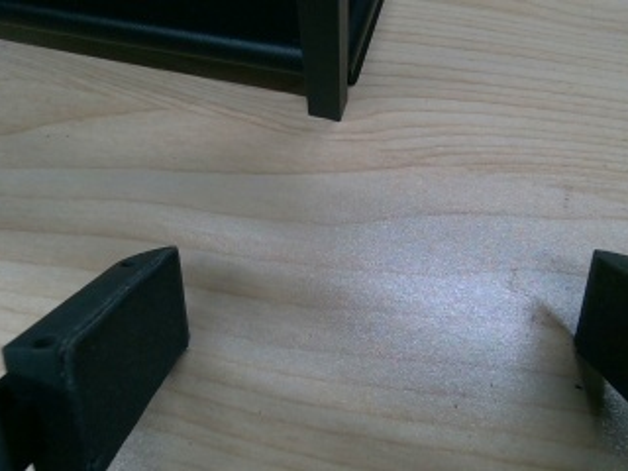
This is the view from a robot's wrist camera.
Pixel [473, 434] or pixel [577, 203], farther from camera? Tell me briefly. Pixel [577, 203] is further away.
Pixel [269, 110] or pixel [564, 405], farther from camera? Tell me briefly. Pixel [269, 110] is further away.
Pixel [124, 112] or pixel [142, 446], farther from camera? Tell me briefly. Pixel [124, 112] is further away.
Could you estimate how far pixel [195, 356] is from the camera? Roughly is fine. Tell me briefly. The depth is 13 centimetres.
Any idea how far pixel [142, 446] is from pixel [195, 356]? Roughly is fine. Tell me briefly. Looks like 3 centimetres.
